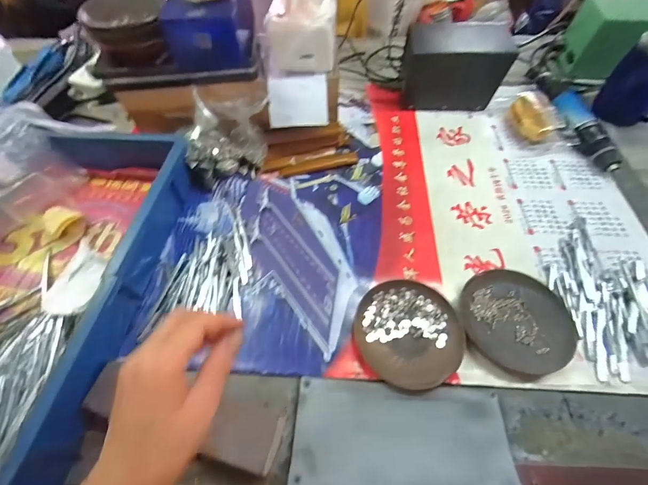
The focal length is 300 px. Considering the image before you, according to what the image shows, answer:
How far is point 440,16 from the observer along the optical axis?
69.6cm

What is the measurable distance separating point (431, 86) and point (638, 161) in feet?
1.207

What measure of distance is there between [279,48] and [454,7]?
0.613m

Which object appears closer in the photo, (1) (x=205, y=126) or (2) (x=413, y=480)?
(2) (x=413, y=480)

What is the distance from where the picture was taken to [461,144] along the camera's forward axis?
506 millimetres

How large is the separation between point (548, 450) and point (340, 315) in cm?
23.0

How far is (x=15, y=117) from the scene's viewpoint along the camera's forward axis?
0.413m

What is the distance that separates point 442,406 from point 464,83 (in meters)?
0.499

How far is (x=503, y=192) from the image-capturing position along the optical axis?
17.72 inches

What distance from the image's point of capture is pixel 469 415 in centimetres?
28.9

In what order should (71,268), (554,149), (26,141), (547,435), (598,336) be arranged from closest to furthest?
(547,435) → (598,336) → (71,268) → (26,141) → (554,149)

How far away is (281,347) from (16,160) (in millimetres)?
444

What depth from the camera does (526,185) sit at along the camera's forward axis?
0.461 metres

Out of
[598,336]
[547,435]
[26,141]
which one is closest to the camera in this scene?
[547,435]

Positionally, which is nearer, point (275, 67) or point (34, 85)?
point (275, 67)

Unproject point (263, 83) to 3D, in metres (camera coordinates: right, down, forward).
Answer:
(-0.088, -0.233, 0.444)

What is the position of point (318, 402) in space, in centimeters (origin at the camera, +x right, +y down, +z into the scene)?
(-0.5, 15.6, 29.5)

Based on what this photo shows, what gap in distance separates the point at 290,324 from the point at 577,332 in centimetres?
32.0

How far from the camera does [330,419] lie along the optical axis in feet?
0.944

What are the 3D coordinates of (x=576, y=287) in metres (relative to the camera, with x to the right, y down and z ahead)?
(0.303, 0.053, 0.363)

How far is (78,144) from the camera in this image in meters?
0.467

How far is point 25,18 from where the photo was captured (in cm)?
118.4

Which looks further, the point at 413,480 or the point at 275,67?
the point at 275,67
